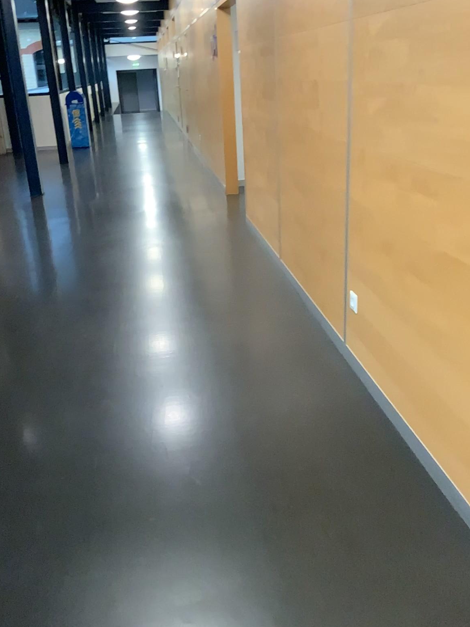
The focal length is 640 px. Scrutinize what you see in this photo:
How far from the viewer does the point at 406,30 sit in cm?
216

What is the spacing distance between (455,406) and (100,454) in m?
1.35

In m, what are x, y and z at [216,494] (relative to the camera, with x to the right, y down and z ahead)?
(-0.07, 0.64, 2.27)

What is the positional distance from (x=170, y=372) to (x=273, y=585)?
1.49 m

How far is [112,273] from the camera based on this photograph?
478cm

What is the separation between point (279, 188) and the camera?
4.42 meters

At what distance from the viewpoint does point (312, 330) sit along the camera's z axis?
11.9 feet

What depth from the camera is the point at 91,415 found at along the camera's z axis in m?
2.82

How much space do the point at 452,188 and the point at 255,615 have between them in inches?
53.6

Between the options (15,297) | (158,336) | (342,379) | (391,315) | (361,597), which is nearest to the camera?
(361,597)

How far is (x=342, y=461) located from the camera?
242cm

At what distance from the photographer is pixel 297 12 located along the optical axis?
3562 mm

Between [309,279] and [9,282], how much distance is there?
7.42ft

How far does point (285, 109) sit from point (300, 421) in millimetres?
2187

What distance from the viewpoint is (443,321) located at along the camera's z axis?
2.10 m

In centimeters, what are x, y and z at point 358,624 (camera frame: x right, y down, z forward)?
(33, 83, 171)

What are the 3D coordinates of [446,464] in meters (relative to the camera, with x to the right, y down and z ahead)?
(0.72, 0.51, 2.17)

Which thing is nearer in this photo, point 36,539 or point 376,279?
point 36,539

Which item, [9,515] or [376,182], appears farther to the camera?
[376,182]

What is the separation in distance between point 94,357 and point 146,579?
5.47 ft

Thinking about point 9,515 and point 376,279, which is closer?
point 9,515

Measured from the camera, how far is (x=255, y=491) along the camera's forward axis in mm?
2277

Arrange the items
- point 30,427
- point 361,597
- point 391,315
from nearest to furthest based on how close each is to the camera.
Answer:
point 361,597 → point 391,315 → point 30,427
